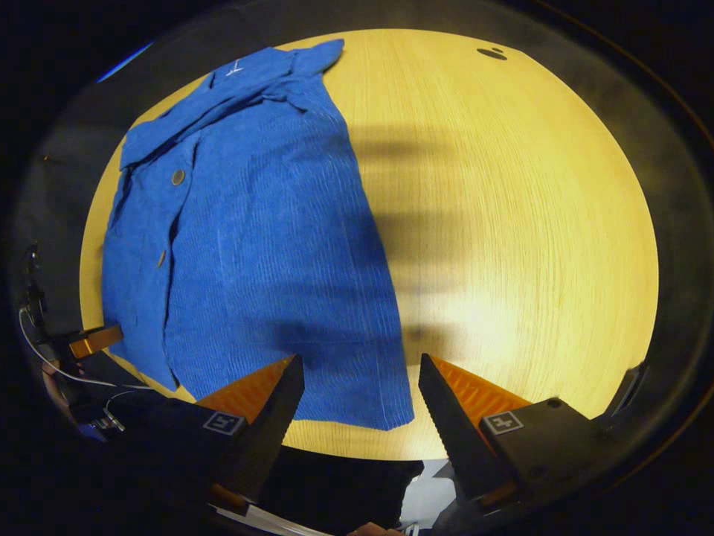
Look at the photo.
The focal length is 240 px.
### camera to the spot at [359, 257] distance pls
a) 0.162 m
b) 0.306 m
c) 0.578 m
a)

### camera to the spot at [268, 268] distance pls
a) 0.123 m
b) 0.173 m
b)

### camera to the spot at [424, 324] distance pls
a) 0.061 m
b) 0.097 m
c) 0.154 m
c)

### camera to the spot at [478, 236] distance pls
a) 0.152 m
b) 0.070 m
a)

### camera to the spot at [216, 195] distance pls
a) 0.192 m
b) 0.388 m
a)

